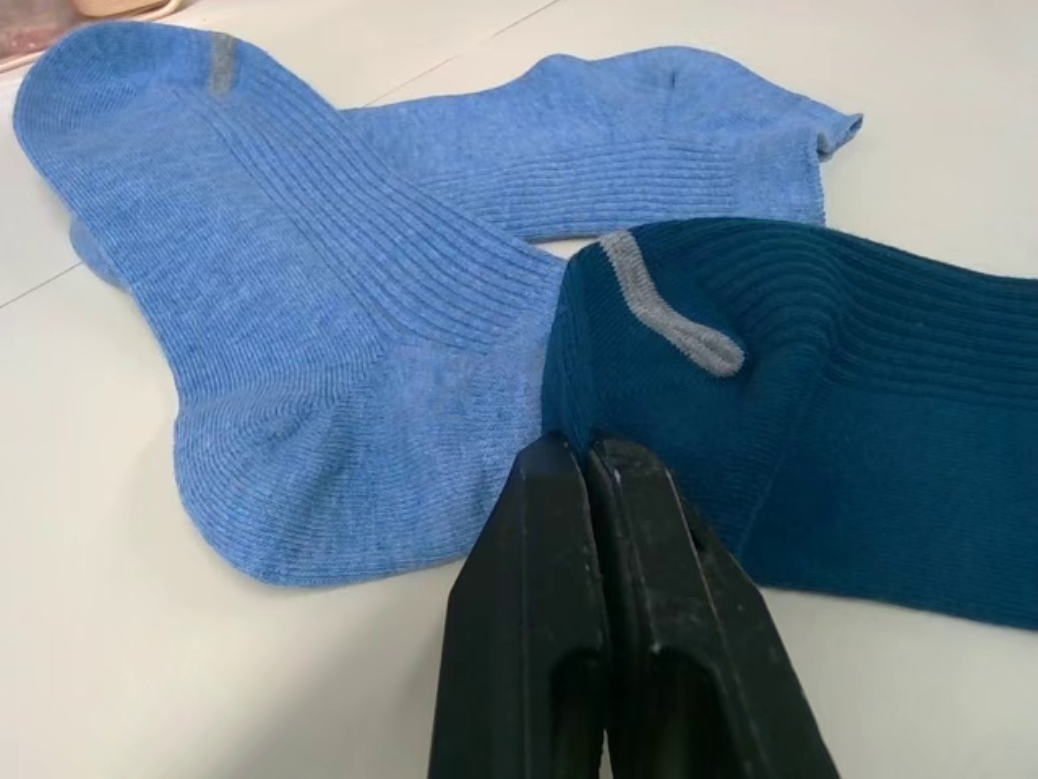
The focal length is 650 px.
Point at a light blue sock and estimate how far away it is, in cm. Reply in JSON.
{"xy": [589, 146], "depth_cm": 18.5}
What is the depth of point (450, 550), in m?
0.107
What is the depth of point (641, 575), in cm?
6.1
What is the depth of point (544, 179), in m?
0.177
